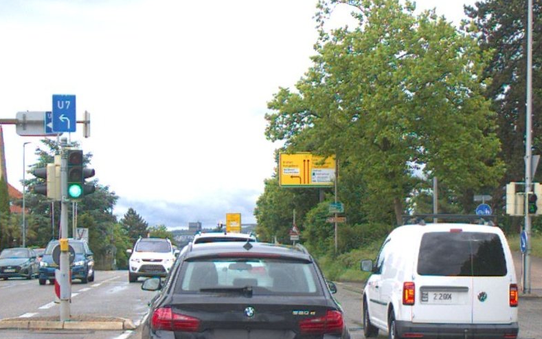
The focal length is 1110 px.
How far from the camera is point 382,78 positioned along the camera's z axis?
49.8 m

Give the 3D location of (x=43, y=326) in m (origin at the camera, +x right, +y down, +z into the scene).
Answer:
(-3.88, 2.55, 18.74)

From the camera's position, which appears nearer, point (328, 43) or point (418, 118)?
point (418, 118)

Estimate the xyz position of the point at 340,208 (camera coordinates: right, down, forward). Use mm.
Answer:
(3625, 1900, 57842)

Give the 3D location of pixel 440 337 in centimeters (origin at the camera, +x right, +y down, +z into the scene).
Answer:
(227, 214, 1477)

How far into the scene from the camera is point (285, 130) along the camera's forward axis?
5601 centimetres

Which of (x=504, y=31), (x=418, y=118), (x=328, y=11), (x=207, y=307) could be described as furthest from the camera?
(x=504, y=31)

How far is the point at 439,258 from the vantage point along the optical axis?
14865 mm

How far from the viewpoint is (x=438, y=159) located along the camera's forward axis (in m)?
52.9

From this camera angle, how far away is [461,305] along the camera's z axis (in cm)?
1487

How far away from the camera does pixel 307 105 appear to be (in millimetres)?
54639

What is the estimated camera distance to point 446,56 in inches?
2110

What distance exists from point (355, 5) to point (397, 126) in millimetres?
6823

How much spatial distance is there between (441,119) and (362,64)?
184 inches

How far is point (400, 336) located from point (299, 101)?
131ft

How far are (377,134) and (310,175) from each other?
15.6 metres

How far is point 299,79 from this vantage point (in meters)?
53.0

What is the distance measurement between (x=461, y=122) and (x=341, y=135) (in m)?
6.85

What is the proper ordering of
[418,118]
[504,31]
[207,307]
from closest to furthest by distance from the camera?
1. [207,307]
2. [418,118]
3. [504,31]

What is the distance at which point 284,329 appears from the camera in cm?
877

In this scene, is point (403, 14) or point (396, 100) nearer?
point (396, 100)

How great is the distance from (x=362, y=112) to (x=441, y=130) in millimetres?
5098

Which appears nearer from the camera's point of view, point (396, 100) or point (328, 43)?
point (396, 100)
